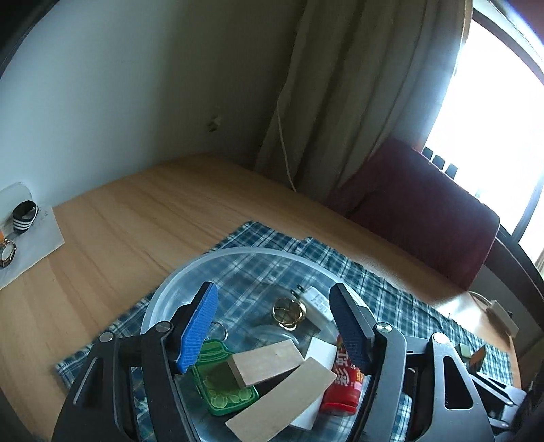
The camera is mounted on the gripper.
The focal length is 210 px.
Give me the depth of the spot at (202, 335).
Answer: 86 millimeters
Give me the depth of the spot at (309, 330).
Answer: 205 millimeters
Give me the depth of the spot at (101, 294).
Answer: 153 millimeters
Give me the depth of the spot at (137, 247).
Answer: 220 millimeters
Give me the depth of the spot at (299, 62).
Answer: 497 millimeters
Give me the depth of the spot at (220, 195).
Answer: 382 millimeters
